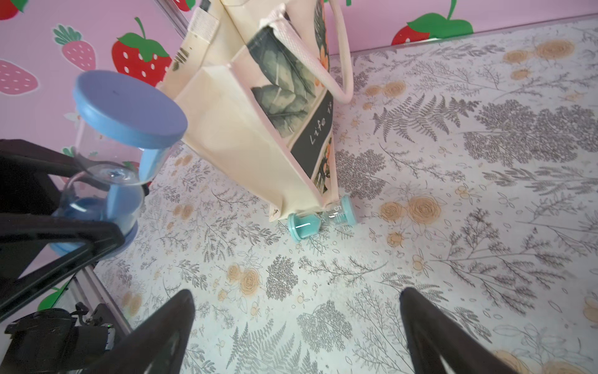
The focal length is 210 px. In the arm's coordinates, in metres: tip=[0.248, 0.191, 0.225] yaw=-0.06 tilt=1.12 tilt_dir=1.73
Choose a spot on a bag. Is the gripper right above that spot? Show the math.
Bag: pixel (254, 94)
Spot straight below the gripper: (368, 326)
Offset right in the picture ~ -0.044 m
Offset up in the picture ~ 0.169 m
Picture right, in the arm's axes = (cos(yaw), sin(yaw)) = (cos(-0.06), sin(-0.06)) = (0.998, -0.060)
Picture up, in the arm's axes = (-sin(yaw), cos(yaw)) = (0.060, 0.998)
Move = offset right * picture right + offset up * picture up = -0.044 * (0.998, -0.060) + 0.169 * (0.060, 0.998) = (-0.034, 0.171) m
New position = tip + move = (0.248, 0.191) + (-0.034, 0.171) = (0.214, 0.362) m
Length of the move = sqrt((-0.034)**2 + 0.171**2) = 0.174 m
Lined up (within 0.02 m)? 0.174 >= 0.02, so no
